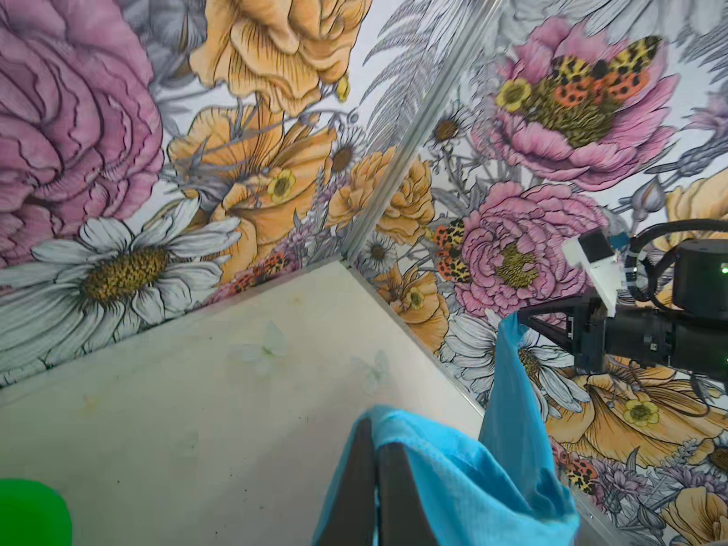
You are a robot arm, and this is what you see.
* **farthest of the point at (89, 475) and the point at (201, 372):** the point at (201, 372)
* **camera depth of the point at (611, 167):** 21.5 in
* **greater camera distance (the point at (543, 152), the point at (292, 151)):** the point at (543, 152)
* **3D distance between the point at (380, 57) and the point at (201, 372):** 22.7 in
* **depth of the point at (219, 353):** 22.3 in
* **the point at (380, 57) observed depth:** 19.7 in
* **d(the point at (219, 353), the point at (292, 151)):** 14.0 in
